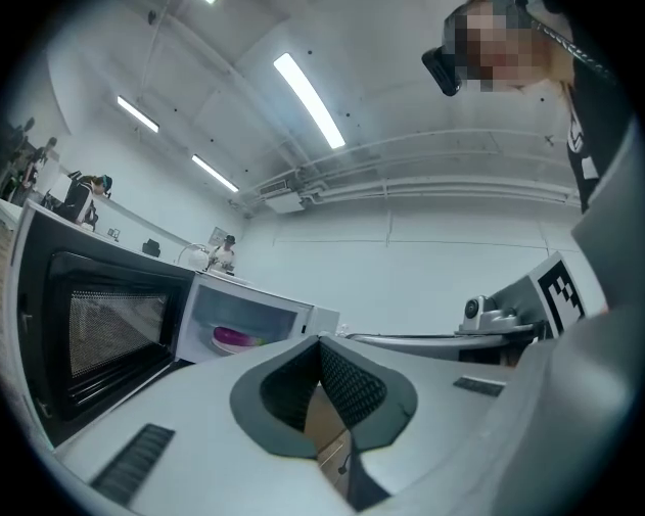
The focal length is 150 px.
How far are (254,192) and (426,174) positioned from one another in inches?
147.10

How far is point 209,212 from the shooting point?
3499 millimetres

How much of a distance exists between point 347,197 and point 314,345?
2.605 metres

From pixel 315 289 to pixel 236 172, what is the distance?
3.270 m

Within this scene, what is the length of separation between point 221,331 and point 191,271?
204 mm

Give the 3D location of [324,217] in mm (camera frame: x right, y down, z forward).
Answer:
(41, -827, 3046)

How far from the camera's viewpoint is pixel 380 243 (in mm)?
2235

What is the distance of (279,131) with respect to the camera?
2098 mm

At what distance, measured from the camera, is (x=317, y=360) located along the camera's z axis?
97 millimetres

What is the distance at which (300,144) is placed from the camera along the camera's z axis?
2308 mm

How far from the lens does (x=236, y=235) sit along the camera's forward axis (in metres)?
4.275

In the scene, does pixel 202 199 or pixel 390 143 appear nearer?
pixel 390 143

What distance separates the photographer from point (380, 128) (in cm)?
182.2

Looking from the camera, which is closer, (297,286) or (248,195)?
(297,286)

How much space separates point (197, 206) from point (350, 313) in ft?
14.144

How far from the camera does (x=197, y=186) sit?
3.118 meters

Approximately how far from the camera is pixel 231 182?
9.368ft

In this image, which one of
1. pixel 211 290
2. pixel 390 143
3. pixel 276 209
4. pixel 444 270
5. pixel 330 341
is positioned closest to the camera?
pixel 330 341

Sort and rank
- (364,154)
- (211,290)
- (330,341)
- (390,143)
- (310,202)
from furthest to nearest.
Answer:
(310,202), (364,154), (390,143), (211,290), (330,341)

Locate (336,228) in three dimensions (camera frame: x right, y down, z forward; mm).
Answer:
(261, -542, 2770)

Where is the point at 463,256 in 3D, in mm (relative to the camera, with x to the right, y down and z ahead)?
(1806, -14, 1569)

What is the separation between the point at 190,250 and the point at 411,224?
459.4 cm

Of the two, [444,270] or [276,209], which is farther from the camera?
[276,209]
